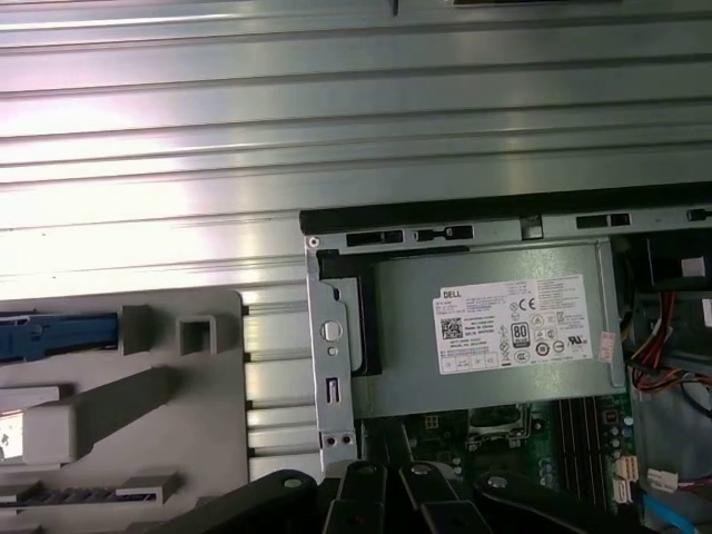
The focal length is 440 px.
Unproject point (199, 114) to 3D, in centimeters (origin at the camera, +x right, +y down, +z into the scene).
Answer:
(-13.6, -13.8, 38.1)

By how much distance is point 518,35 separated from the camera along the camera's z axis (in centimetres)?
39.2

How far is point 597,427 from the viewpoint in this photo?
34.9cm

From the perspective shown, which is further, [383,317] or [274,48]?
[274,48]

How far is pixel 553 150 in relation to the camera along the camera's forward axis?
0.388 metres

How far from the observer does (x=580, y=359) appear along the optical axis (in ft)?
0.712

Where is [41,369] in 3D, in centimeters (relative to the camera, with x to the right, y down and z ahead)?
(-25.8, 8.0, 35.7)

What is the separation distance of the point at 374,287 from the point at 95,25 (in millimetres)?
371

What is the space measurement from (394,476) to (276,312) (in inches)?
10.48

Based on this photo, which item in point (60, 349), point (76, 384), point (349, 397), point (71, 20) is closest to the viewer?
point (349, 397)

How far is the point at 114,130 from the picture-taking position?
1.241ft

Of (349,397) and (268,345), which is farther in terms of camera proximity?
(268,345)

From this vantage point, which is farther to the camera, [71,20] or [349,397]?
[71,20]

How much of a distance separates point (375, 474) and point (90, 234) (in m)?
0.361

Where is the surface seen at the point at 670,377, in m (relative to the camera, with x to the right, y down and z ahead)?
(0.247, 0.082, 0.342)

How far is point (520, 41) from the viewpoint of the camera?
15.43 inches

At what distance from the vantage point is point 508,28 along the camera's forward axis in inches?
15.44

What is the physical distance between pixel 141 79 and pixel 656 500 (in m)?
0.537

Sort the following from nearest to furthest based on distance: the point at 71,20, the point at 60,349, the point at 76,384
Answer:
1. the point at 60,349
2. the point at 76,384
3. the point at 71,20

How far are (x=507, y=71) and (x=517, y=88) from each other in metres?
0.018

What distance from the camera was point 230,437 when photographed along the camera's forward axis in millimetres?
361

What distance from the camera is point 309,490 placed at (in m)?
0.105

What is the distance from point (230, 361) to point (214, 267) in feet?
0.262
